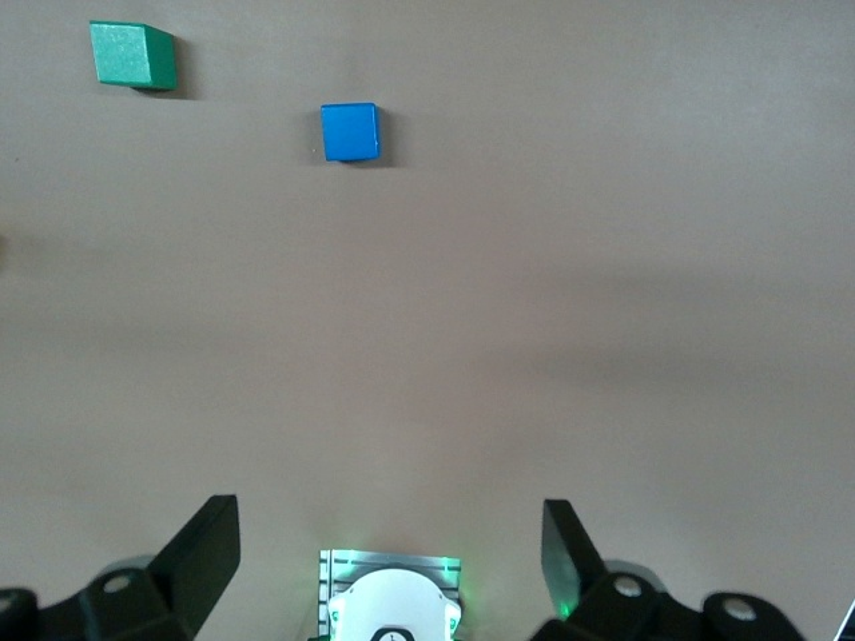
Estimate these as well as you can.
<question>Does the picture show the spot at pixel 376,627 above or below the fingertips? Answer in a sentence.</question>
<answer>In the picture, the spot at pixel 376,627 is below the fingertips.</answer>
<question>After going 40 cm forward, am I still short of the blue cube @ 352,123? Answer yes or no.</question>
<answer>No</answer>
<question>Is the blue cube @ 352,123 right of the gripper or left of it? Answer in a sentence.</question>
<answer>From the hand's current position, the blue cube @ 352,123 is to the left.</answer>
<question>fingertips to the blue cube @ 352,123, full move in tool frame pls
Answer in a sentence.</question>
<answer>It's 5.9 cm left, 20.6 cm up and 33.8 cm forward in the gripper's frame.</answer>
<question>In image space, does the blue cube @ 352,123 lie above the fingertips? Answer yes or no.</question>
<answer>Yes.</answer>
